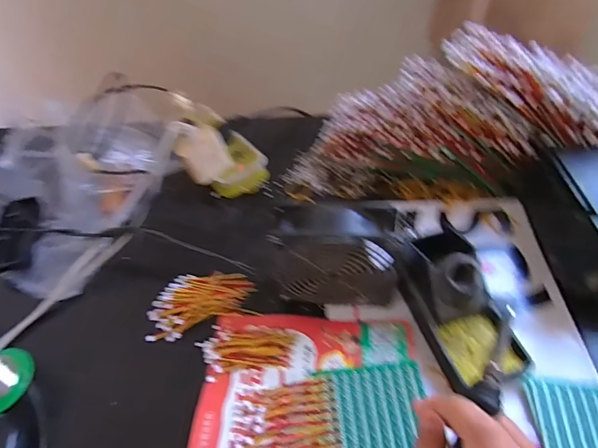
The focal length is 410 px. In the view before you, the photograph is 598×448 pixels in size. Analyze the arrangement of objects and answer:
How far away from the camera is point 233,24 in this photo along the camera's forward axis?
100.3 centimetres

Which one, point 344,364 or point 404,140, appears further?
point 404,140

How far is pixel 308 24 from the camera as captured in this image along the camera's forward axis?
40.29 inches

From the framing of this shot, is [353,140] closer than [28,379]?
No

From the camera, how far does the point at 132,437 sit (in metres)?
0.465

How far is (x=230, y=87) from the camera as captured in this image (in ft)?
3.431

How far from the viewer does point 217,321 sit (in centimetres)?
44.1

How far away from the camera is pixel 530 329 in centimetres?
44.8

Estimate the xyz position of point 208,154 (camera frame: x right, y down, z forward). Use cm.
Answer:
(-11.4, -8.7, 50.6)

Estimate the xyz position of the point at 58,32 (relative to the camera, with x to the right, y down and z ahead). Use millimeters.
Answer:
(-486, -387, 800)

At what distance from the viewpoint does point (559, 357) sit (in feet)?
1.361

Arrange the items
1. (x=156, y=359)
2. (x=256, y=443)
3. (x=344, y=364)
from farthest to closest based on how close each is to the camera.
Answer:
1. (x=156, y=359)
2. (x=344, y=364)
3. (x=256, y=443)

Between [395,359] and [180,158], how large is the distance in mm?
338

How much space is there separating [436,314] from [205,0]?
906mm

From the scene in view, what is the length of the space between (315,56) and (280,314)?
80.3cm

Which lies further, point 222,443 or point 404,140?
point 404,140

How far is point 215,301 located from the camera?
451mm

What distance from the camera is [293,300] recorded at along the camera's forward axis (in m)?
0.454

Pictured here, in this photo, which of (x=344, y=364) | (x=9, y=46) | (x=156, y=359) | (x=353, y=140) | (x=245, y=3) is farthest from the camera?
(x=245, y=3)

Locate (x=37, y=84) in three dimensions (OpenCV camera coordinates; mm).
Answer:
(-529, -281, 801)

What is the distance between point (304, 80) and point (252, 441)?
90.5cm

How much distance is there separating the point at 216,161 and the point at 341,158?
181 millimetres

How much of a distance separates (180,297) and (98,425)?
0.168 m
